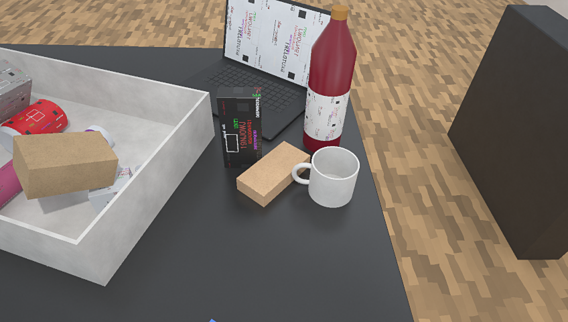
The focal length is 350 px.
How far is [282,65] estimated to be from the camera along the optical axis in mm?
976

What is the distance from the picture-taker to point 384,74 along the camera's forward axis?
2.558m

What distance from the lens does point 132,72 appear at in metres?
1.025

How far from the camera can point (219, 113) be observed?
655mm

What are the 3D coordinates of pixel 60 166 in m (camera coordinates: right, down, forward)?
(-0.350, 0.009, 0.546)

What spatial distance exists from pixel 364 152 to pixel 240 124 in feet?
1.009

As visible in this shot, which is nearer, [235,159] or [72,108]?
[235,159]

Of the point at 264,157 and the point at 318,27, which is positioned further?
the point at 318,27

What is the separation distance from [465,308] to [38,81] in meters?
1.584

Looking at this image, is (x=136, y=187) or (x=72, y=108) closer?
(x=136, y=187)

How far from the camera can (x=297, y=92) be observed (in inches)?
37.71

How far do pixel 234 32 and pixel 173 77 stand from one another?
221 millimetres

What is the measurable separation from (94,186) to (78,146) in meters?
0.075

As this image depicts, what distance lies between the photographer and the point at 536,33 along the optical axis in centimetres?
138.1

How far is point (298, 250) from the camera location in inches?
24.29

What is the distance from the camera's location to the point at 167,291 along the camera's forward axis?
55.5 cm

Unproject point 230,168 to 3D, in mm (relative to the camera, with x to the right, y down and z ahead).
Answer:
(-117, 15, 758)
